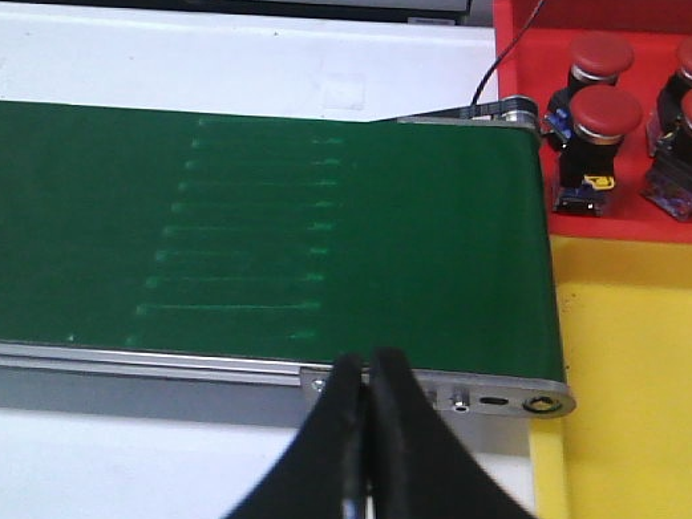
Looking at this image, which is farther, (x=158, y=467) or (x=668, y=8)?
(x=668, y=8)

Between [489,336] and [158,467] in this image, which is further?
[158,467]

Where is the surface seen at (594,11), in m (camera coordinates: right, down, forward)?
(0.193, -0.193, 0.497)

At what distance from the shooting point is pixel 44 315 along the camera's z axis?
0.292m

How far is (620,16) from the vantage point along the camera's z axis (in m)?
0.497

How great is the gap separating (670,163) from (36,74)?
449mm

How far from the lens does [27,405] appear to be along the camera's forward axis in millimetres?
344

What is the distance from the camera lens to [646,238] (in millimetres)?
350

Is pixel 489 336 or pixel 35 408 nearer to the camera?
pixel 489 336

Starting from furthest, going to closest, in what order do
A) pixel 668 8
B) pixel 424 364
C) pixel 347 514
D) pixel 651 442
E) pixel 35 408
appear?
pixel 668 8, pixel 35 408, pixel 651 442, pixel 424 364, pixel 347 514

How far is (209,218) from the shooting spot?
32.0 cm

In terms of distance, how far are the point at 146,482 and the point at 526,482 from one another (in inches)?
7.03

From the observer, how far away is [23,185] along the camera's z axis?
1.101 ft

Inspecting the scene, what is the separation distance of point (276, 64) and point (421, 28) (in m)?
0.123

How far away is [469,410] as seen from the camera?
0.274 meters

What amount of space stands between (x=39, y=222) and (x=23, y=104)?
9.1cm

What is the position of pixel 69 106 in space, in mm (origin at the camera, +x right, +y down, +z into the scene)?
(-153, -85, 367)

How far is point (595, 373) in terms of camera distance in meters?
0.339

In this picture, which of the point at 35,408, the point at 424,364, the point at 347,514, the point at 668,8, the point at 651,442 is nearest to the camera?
the point at 347,514

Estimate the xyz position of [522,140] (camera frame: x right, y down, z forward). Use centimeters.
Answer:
(9.5, -6.4, 34.6)

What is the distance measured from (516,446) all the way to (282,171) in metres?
0.179

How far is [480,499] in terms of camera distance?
0.232 feet

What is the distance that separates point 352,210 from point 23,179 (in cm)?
16.8
